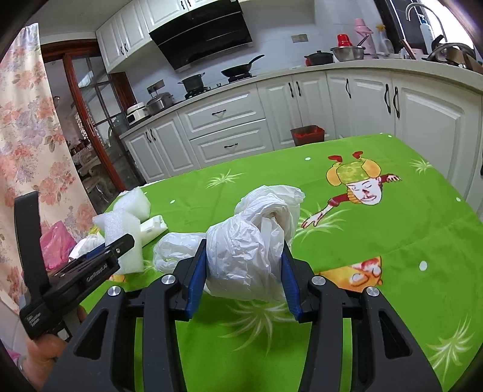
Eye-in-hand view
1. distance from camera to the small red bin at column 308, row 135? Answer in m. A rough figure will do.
About 1.3 m from the camera.
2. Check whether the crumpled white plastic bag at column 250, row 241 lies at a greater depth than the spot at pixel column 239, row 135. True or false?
False
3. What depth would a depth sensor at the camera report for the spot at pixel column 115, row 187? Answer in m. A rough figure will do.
The camera is 1.8 m from the spot at pixel column 115, row 187.
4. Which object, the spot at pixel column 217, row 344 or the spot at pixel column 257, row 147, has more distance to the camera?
It's the spot at pixel column 257, row 147.
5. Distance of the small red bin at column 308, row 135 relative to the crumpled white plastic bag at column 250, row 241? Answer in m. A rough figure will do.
The distance is about 1.4 m.
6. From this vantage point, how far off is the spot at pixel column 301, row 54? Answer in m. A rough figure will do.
Approximately 1.5 m.
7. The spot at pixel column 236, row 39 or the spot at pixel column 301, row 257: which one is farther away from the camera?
The spot at pixel column 236, row 39, it's more distant.
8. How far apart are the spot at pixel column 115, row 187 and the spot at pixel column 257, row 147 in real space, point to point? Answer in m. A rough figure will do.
approx 1.6 m
